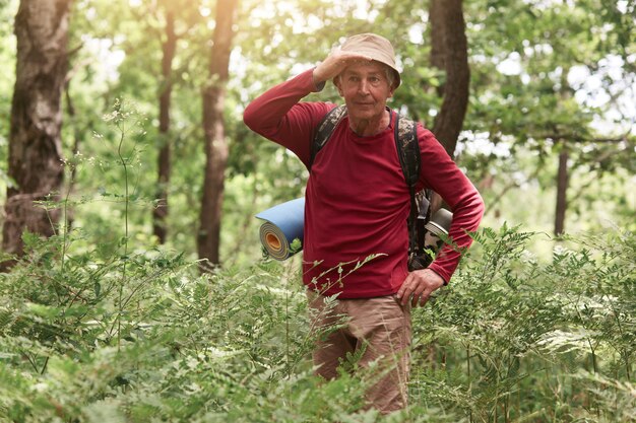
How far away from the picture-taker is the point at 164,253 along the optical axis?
416 cm

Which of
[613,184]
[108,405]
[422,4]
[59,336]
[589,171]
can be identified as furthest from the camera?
[613,184]

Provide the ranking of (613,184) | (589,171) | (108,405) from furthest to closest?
1. (613,184)
2. (589,171)
3. (108,405)

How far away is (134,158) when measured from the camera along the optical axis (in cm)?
395

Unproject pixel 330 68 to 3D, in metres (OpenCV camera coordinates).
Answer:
(0.07, -0.78, 4.25)

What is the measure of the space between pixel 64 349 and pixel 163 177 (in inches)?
740

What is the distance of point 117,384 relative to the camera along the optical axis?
3.42 m

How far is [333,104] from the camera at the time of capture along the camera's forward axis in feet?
15.5

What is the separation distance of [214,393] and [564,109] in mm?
10604

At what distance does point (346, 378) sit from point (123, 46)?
20584 millimetres

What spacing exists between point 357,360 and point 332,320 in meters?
0.76

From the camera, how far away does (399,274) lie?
432 centimetres

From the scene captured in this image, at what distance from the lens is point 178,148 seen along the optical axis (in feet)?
70.9

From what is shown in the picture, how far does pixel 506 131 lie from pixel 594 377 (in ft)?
29.2

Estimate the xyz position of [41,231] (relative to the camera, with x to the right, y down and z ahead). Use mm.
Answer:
(-3024, 222, 8578)

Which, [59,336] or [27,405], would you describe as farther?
[59,336]

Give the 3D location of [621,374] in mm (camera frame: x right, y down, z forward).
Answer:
(1890, 1019, 4895)

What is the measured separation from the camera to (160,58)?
26.2m

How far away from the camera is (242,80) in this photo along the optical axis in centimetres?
1628

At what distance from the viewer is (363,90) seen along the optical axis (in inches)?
166

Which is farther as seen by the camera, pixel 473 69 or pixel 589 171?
pixel 473 69

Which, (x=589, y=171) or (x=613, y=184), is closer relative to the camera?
(x=589, y=171)

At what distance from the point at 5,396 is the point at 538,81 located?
619 inches
